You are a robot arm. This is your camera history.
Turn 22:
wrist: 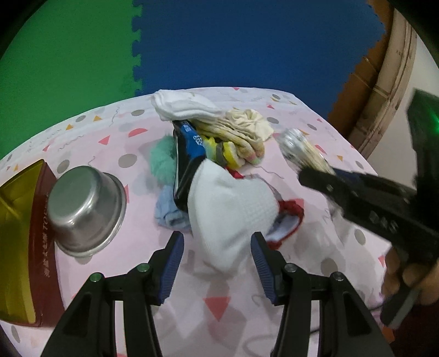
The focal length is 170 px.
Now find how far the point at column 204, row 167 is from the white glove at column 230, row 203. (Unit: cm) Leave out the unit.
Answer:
3.4
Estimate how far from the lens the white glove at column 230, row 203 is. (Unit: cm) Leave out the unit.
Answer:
12.6
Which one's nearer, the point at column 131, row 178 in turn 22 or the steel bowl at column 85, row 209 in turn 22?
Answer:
steel bowl at column 85, row 209 in turn 22
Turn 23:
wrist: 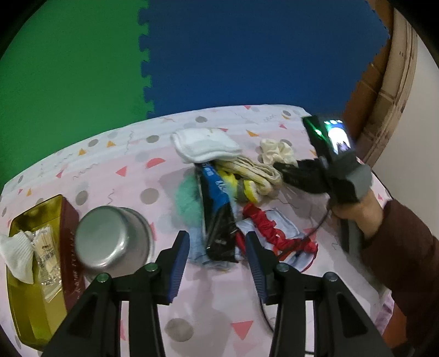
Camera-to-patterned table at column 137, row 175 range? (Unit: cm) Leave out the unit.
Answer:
28.1
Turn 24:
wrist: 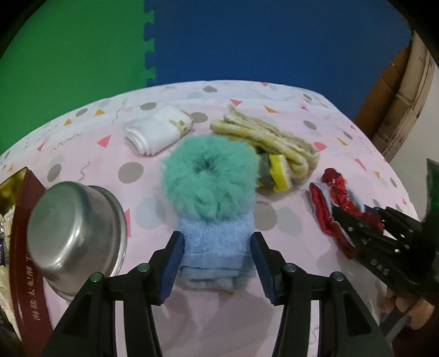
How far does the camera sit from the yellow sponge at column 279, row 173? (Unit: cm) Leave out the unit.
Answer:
14.0
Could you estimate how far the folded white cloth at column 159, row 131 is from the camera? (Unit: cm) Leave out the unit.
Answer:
19.0
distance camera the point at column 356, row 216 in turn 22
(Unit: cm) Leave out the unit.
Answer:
7.7
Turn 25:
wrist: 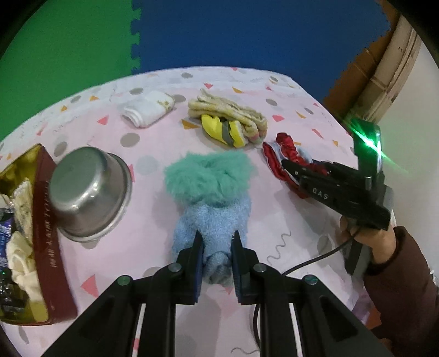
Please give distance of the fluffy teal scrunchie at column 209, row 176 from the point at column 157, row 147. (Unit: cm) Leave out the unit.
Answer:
13.9
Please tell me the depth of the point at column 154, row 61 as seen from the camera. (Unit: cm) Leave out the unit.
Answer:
33.4
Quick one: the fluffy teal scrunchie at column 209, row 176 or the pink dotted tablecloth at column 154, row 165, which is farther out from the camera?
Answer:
pink dotted tablecloth
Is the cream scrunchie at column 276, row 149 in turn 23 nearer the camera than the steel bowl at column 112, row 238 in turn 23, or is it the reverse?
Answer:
steel bowl
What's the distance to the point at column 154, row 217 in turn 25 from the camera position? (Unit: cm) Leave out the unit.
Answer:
17.6
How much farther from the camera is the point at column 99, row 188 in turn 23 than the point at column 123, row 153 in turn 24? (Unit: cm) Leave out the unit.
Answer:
6.4
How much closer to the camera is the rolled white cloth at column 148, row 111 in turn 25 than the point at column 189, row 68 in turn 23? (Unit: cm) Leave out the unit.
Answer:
12.1
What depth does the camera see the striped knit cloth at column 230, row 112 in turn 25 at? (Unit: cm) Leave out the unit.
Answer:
21.4
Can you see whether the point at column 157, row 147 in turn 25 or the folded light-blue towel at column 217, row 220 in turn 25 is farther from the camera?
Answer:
point at column 157, row 147 in turn 25
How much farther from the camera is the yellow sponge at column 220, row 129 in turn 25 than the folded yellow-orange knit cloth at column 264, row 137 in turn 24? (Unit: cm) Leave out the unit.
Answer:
7.0
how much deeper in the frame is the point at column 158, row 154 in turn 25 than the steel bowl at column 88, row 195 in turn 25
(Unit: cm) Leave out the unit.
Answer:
8.5
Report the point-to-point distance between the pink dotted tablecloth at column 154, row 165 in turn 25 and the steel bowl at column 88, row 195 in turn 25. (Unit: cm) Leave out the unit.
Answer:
9.7
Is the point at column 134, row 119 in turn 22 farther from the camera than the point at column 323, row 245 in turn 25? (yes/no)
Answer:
yes
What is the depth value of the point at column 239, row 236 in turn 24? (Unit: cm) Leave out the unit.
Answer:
11.7
